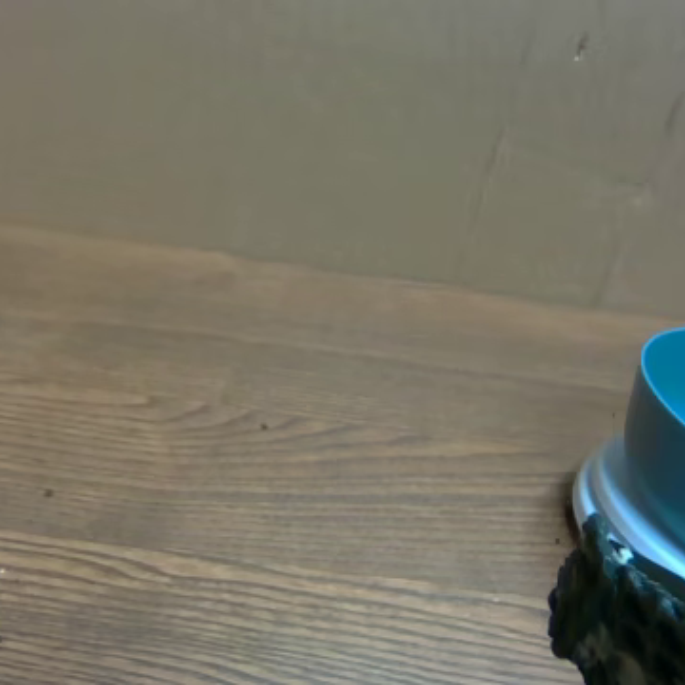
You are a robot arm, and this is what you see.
Could you estimate how far the scale near (604,493) is from the fingertips of the gripper, in centimetres? Reply in plain English. Answer: The gap between the jaw tips and the scale near (604,493) is about 28.5 centimetres.
